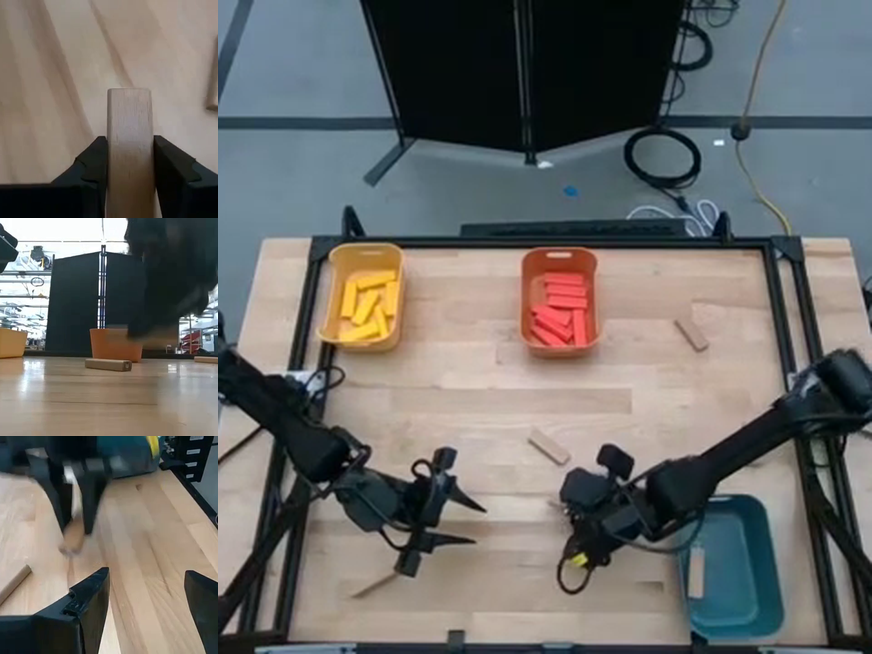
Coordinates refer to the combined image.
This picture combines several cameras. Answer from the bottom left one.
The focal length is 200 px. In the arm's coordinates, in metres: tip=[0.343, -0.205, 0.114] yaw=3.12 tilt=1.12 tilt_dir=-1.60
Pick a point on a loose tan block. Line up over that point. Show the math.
Loose tan block: pixel (4, 595)
Spot straight below the gripper: (143, 649)
Offset right in the picture ≈ -0.162 m
Offset up in the picture ≈ 0.057 m
Picture right, in the arm's axes = (cos(yaw), sin(yaw)) = (cos(3.12), sin(3.12)) = (-1.000, 0.022)
Picture up, in the arm's axes = (-sin(yaw), cos(yaw)) = (-0.022, -1.000)
Move = offset right × picture right + offset up × picture up = -0.162 × (-1.000, 0.022) + 0.057 × (-0.022, -1.000) = (0.161, -0.061) m
Target = tip + move = (0.343, -0.205) + (0.161, -0.061) = (0.504, -0.266) m
Length of the move = √(0.161² + (-0.061)²) = 0.172 m
Lined up before the move (within 0.02 m)? 0.172 ≥ 0.02, so no
